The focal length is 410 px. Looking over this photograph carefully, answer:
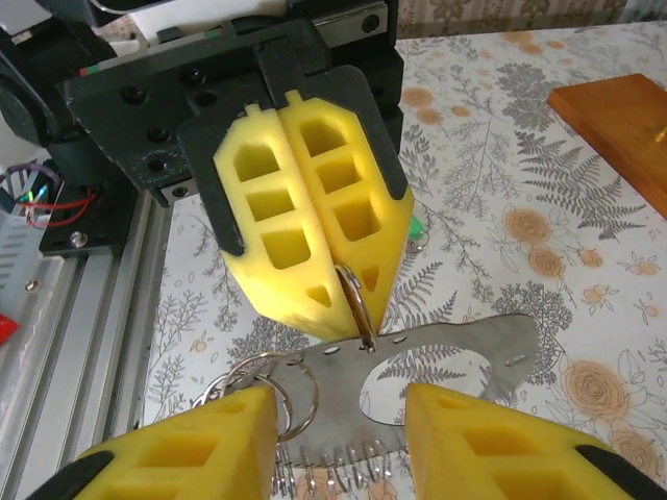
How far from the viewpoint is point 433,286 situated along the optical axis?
32.8cm

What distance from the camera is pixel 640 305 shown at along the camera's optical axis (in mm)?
314

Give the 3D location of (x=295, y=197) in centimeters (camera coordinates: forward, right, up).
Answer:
(10.1, -1.0, 1.3)

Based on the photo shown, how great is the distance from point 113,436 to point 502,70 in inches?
22.43

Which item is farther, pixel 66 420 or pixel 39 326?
pixel 39 326

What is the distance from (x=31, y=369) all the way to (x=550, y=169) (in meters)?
0.482

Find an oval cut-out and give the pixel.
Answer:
[448, 349]

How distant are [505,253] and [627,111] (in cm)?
24.6

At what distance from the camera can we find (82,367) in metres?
0.292

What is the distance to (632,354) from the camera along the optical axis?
290mm

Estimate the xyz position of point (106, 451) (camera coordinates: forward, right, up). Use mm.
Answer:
(64, -36, -32)

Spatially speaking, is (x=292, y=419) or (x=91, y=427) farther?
(x=91, y=427)

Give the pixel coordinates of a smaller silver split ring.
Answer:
(266, 380)

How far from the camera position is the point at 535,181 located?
398mm

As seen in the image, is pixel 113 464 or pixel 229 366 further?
pixel 229 366

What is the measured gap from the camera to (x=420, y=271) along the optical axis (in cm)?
33.7

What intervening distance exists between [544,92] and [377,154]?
0.485 meters

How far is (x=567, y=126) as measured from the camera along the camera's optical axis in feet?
1.476

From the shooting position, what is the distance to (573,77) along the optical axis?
51.1cm
